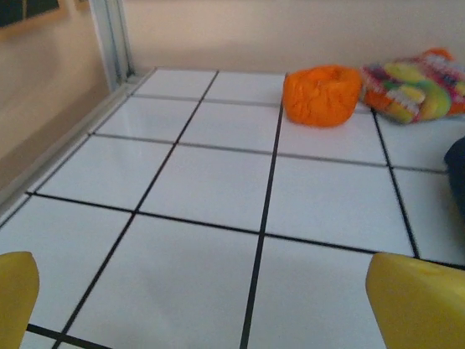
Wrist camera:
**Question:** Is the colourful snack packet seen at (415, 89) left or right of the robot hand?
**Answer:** right

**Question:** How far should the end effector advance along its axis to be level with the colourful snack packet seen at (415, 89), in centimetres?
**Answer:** 26.6

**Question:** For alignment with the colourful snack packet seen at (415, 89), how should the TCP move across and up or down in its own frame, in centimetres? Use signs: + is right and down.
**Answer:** 22.5, 2.3

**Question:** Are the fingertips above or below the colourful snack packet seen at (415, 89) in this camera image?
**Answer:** below

